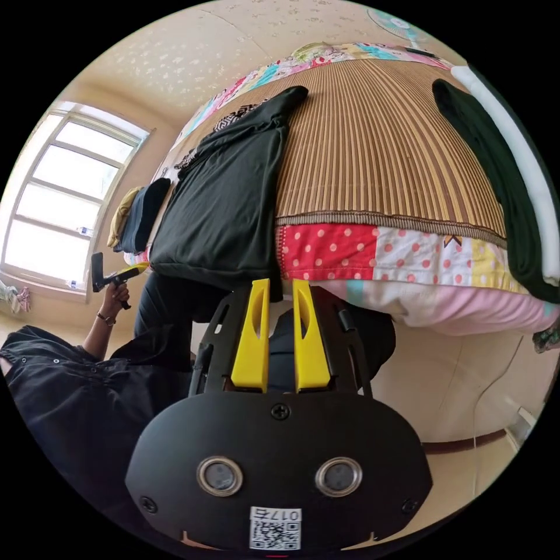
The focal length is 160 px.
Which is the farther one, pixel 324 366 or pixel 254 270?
pixel 254 270

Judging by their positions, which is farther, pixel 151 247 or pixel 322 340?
pixel 151 247

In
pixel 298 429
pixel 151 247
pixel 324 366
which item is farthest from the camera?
pixel 151 247

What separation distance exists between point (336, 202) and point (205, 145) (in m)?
0.502

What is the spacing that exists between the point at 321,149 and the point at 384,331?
27.2cm

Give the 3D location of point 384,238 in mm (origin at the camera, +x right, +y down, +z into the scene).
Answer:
(103, -45, 139)

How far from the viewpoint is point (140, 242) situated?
1.578 feet

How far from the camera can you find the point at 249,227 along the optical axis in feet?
0.684

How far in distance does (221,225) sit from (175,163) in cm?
77.8

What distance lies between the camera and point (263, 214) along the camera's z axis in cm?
19.6

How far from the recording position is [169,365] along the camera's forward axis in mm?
400

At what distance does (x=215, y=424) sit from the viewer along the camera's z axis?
0.038m

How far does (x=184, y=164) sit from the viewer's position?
1.337 feet

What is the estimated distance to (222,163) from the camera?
0.313 m

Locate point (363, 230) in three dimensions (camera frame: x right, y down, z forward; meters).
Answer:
(0.084, -0.054, 0.147)

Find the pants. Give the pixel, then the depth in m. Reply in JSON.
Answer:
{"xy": [224, 192], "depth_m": 0.267}

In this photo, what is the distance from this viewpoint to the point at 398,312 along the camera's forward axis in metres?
0.160

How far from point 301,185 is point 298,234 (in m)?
0.070
